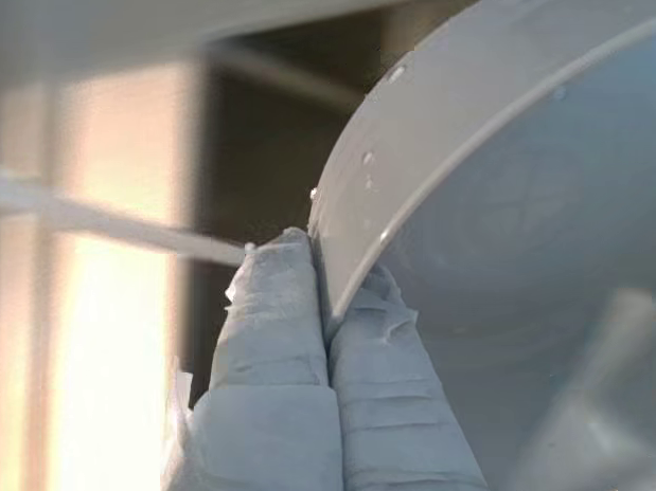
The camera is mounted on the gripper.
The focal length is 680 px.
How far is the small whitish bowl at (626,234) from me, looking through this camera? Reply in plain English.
The small whitish bowl at (626,234) sits 19.3 cm from the camera.

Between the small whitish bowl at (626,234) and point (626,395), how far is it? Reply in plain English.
The estimated distance from the small whitish bowl at (626,234) to point (626,395) is 4.5 cm.

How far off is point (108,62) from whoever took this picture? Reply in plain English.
Point (108,62) has a depth from the camera of 54.8 cm.

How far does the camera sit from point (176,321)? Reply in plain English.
The z-distance from the camera to point (176,321) is 52.3 cm.

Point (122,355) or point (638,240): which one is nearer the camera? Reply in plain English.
Checking point (122,355) against point (638,240), the one with less depth is point (638,240).

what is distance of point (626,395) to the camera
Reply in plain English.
Point (626,395) appears at a camera distance of 19.6 cm.

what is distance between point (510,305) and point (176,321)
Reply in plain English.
Point (510,305) and point (176,321) sit about 36.7 cm from each other.

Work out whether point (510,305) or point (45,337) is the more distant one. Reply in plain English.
Of point (510,305) and point (45,337), the camera is farther from point (45,337).

